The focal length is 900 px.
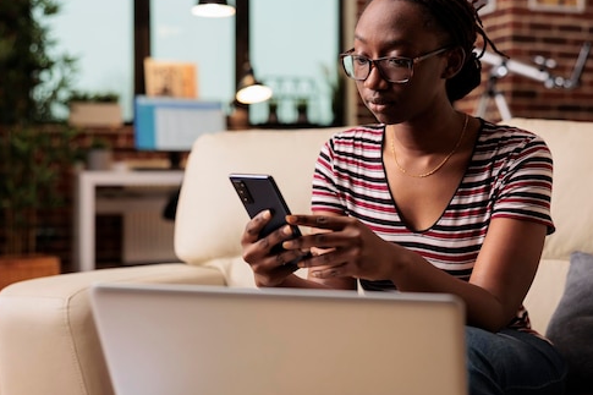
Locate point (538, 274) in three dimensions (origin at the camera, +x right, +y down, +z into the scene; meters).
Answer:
(0.51, 0.16, 1.89)

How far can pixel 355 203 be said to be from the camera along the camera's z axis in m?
1.54

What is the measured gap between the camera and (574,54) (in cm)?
516

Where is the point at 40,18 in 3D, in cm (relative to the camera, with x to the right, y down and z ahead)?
(-151, -106, 541)

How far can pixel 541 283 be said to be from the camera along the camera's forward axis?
1.88m

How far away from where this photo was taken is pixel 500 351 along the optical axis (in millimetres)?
1261

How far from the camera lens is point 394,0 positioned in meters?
1.37

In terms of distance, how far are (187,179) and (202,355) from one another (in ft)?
4.64

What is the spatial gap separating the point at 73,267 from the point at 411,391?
4.61 m

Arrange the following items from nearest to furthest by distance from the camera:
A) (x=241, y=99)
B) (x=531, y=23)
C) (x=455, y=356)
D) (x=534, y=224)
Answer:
(x=455, y=356), (x=534, y=224), (x=241, y=99), (x=531, y=23)

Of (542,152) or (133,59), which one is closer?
(542,152)

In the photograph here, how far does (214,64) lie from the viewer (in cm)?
603

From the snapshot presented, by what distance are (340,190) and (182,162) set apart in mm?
4163

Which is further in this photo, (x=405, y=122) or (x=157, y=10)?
(x=157, y=10)

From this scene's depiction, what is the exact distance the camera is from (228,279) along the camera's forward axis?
2083 millimetres

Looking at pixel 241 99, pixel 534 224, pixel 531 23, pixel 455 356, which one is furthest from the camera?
pixel 531 23

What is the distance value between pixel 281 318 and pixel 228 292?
2.0 inches

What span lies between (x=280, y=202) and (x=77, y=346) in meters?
0.64

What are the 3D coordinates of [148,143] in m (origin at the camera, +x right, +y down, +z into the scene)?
(-0.83, -0.30, 5.10)

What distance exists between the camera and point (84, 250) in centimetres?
472

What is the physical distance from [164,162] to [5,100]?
1.06m

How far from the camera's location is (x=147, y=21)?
5.86 metres
